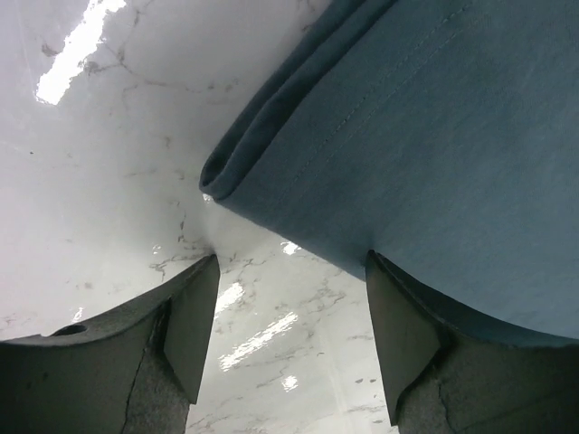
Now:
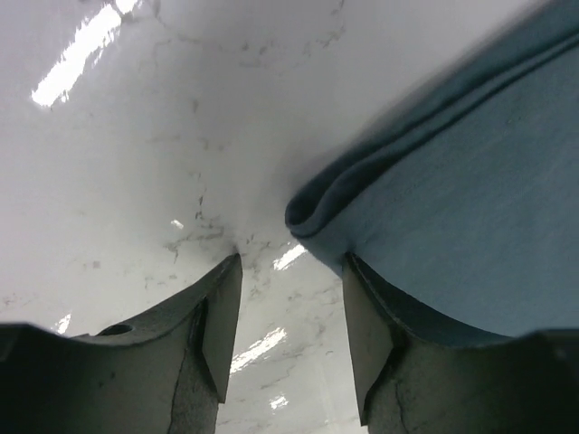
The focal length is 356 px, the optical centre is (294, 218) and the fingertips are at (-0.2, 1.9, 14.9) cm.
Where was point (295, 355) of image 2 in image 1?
[287, 357]
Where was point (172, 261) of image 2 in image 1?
[160, 279]
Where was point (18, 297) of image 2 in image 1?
[18, 316]
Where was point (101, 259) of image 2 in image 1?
[93, 281]
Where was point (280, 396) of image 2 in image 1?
[277, 393]
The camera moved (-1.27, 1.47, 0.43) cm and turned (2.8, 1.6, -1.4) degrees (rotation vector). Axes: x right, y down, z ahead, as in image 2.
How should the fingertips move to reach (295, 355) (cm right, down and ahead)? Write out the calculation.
Same point in image 1: (287, 357)
Lens distortion: small
Corrected for the turn = (287, 357) rotated by (-2.8, -1.6, 1.4) degrees = (273, 377)
Disparity in x = 273 − 295 = -22 px
Pixels from centre = 273 − 294 = -21 px
Depth = (focal length × move right − pixels from centre × move ahead) / disparity = (356 × (-1.27) − (-21) × 0.43) / (-22) = (-452.12 − (-9.03)) / (-22) = -443.09 / (-22) = 20.1 cm
Right of the camera = (x − centre x) × depth / focal length = (295 − 294) × 20.1 / 356 = 0.1 cm
Down from the camera = (y − centre y) × depth / focal length = (355 − 218) × 20.1 / 356 = 7.7 cm
Offset = (right, down, depth) − fingertips = (0.1, 7.7, 20.1) − (-0.2, 1.9, 14.9) = (0.3, 5.8, 5.2) cm
Between the fingers? no
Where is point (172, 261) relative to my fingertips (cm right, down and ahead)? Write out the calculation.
Same point in image 1: (160, 279)
Lens distortion: small
Corrected for the turn = (160, 279) rotated by (-2.8, -1.6, 1.4) degrees = (145, 294)
Disparity in y = 294 − 261 = 33 px
Pixels from centre = 294 − 218 = 76 px
Depth = (focal length × move down − pixels from centre × move ahead) / disparity = (356 × 1.47 − 76 × 0.43) / 33 = (523.32 − 32.68) / 33 = 490.64 / 33 = 14.9 cm
Right of the camera = (x − centre x) × depth / focal length = (172 − 294) × 14.9 / 356 = -5.1 cm
Down from the camera = (y − centre y) × depth / focal length = (261 − 218) × 14.9 / 356 = 1.8 cm
Offset = (right, down, depth) − fingertips = (-5.1, 1.8, 14.9) − (-0.2, 1.9, 14.9) = (-4.9, -0.1, 0.0) cm
Between the fingers? maybe
